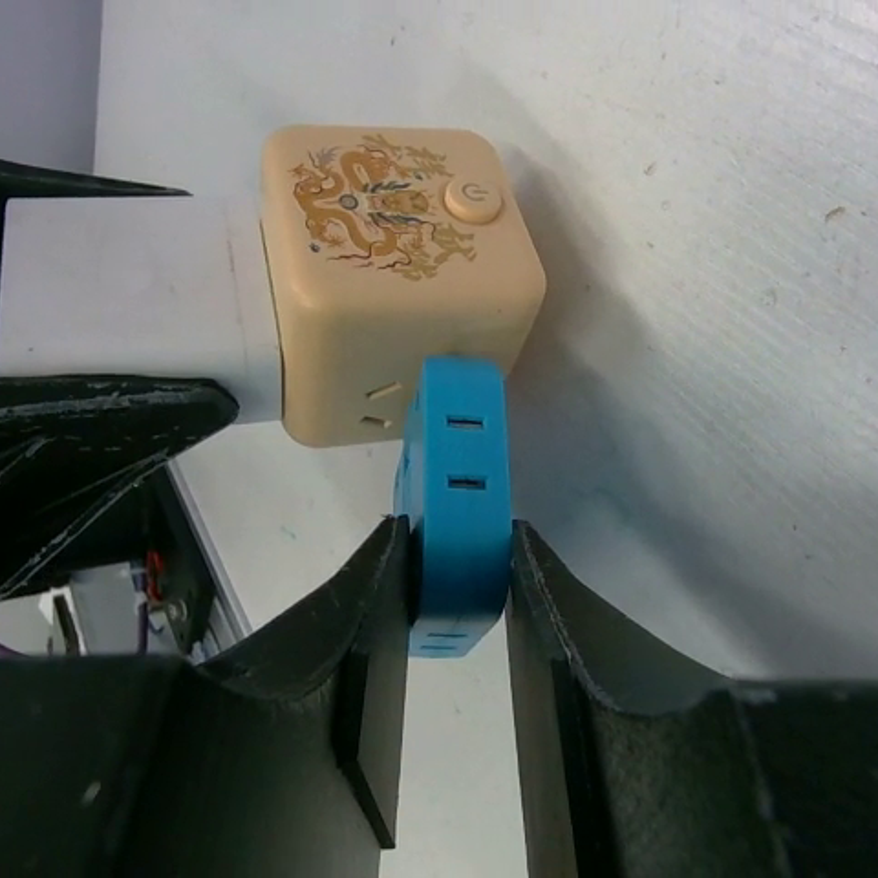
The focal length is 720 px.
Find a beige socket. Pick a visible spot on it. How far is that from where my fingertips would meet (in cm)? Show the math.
Where the fingertips would meet: pixel (459, 537), depth ≈ 14.9 cm
Beige socket: pixel (401, 251), depth ≈ 14.5 cm
Ahead = object depth - fingertip depth = 14.5 - 14.9 = -0.4 cm
Right of the fingertips ≈ -1.2 cm
Down from the fingertips ≈ -5.8 cm
Straight-line distance = √(ahead² + right² + down²) = √((-0.4)² + (-1.2)² + (-5.8)²) = 5.9 cm
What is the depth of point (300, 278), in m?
0.140
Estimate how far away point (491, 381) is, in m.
0.145
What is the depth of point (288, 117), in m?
0.292
